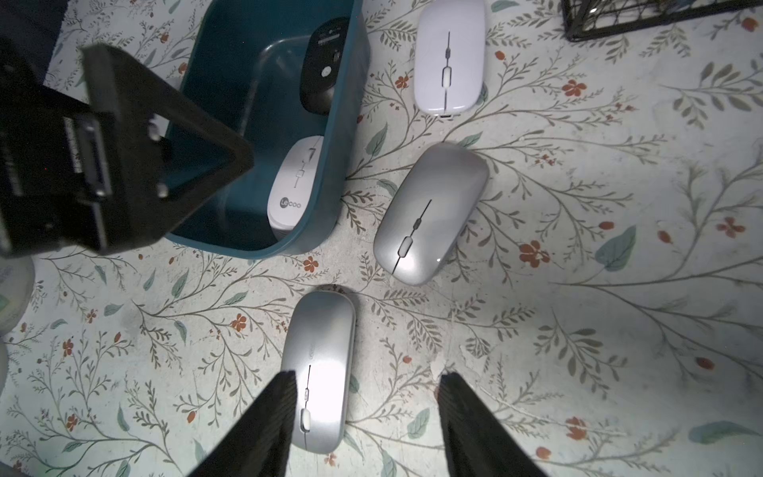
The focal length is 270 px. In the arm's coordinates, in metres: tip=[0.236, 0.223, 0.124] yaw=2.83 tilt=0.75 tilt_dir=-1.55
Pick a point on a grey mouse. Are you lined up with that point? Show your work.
Grey mouse: pixel (433, 204)
Where the gripper would land if lowered vertically: (418, 343)
Gap right in the image ≈ 0.018 m
Gap up in the image ≈ 0.095 m
Image right, in the arm's axes = (cos(yaw), sin(yaw)) = (cos(2.83), sin(2.83)) = (-0.952, 0.307)
Image up, in the arm's axes = (-sin(yaw), cos(yaw)) = (-0.307, -0.952)
Move = gap right × image right + gap up × image up = 0.018 × (-0.952, 0.307) + 0.095 × (-0.307, -0.952) = (-0.046, -0.085) m
Target = tip + move = (0.236, 0.223) + (-0.046, -0.085) = (0.190, 0.138) m
Length of the move = √((-0.046)² + (-0.085)²) = 0.097 m
Lined up (within 0.02 m)? 0.097 ≥ 0.02, so no
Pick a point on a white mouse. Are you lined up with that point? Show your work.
White mouse: pixel (449, 63)
Where the gripper would land if lowered vertically: (418, 343)
Gap right in the image ≈ 0.035 m
Gap up in the image ≈ 0.207 m
Image right, in the arm's axes = (cos(yaw), sin(yaw)) = (cos(2.83), sin(2.83)) = (-0.952, 0.307)
Image up, in the arm's axes = (-sin(yaw), cos(yaw)) = (-0.307, -0.952)
Move = gap right × image right + gap up × image up = 0.035 × (-0.952, 0.307) + 0.207 × (-0.307, -0.952) = (-0.097, -0.186) m
Target = tip + move = (0.236, 0.223) + (-0.097, -0.186) = (0.139, 0.037) m
Length of the move = √((-0.097)² + (-0.186)²) = 0.210 m
Lined up (within 0.02 m)? 0.210 ≥ 0.02, so no
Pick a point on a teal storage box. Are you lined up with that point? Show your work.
Teal storage box: pixel (247, 57)
Where the gripper would land if lowered vertically: (418, 343)
Gap right in the image ≈ -0.177 m
Gap up in the image ≈ 0.275 m
Image right, in the arm's axes = (cos(yaw), sin(yaw)) = (cos(2.83), sin(2.83)) = (-0.952, 0.307)
Image up, in the arm's axes = (-sin(yaw), cos(yaw)) = (-0.307, -0.952)
Move = gap right × image right + gap up × image up = -0.177 × (-0.952, 0.307) + 0.275 × (-0.307, -0.952) = (0.084, -0.316) m
Target = tip + move = (0.236, 0.223) + (0.084, -0.316) = (0.320, -0.093) m
Length of the move = √(0.084² + (-0.316)²) = 0.327 m
Lined up (within 0.02 m)? 0.327 ≥ 0.02, so no
